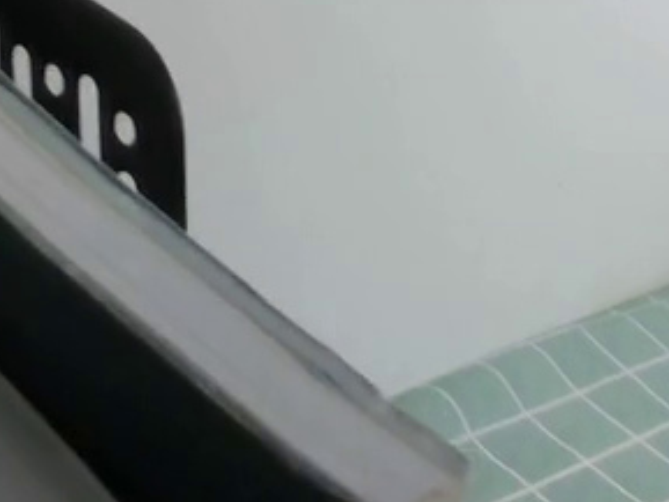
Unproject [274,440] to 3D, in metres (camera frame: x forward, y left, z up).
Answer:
(0.135, 0.006, -0.018)

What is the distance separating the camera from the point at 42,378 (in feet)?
0.525

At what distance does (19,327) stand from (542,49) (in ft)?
1.328

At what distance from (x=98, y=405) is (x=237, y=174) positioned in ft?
1.001

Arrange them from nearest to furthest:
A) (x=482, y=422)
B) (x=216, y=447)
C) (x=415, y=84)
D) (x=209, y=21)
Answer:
(x=216, y=447) → (x=209, y=21) → (x=415, y=84) → (x=482, y=422)

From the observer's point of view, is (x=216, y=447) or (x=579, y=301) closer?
(x=216, y=447)

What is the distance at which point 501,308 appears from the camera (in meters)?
0.631

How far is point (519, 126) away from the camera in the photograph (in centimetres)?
55.9

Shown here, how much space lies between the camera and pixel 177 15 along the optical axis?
0.398m

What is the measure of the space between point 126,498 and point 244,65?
291 millimetres

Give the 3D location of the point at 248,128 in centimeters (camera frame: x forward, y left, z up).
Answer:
(44.7, 2.7, 3.9)

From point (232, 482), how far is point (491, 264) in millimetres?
470

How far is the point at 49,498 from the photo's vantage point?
147mm

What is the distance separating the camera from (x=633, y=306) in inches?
29.43

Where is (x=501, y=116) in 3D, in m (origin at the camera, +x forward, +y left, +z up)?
(0.546, -0.065, 0.052)

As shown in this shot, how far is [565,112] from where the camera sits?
57.7 cm

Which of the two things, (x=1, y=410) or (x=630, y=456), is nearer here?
(x=1, y=410)

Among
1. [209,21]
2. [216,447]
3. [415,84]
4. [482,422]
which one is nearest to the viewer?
[216,447]

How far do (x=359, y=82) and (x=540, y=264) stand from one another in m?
0.192

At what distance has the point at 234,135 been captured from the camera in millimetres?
445

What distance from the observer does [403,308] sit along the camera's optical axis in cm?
57.3

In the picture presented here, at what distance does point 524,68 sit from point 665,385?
21.7 cm

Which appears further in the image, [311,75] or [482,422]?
[482,422]
